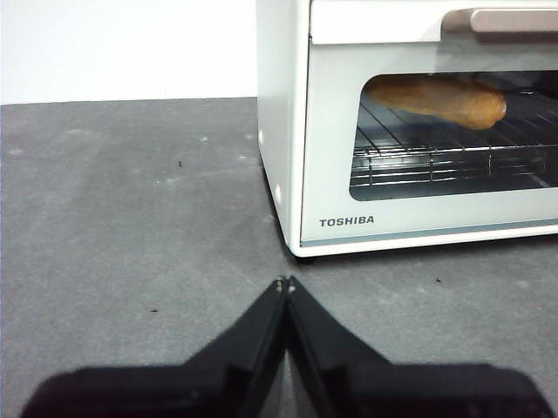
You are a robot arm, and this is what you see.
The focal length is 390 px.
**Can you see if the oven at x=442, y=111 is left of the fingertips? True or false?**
false

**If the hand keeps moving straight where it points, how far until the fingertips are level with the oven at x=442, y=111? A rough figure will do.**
approx. 9 in

